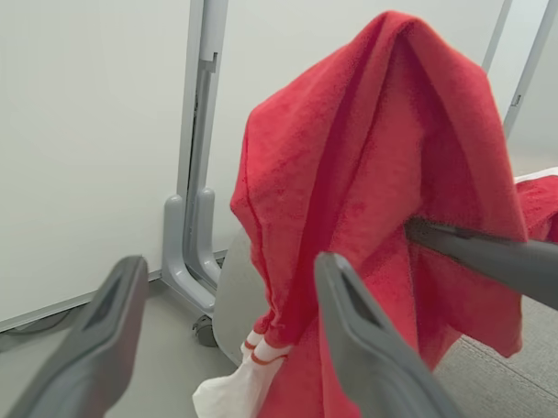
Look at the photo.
> Seen from the camera, which is farther off, the point at [49, 41] or the point at [332, 204]? Reply in plain English.
the point at [49, 41]
> how far is it the point at [464, 249] to the point at [49, 41]
Reply in plain English.
60.1 centimetres or so.
> Where along the depth axis is the point at [418, 218], counting from the camera? Reply in plain English.
Estimated at 22.2 centimetres.
